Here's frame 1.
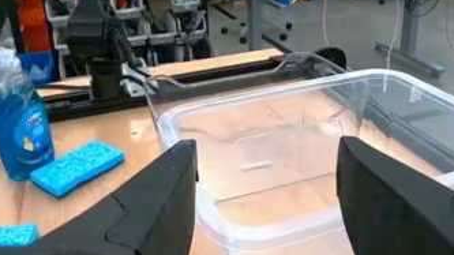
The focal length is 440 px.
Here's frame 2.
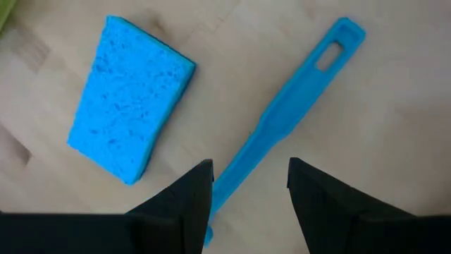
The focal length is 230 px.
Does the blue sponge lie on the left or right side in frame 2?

Left.

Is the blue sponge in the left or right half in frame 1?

Left.

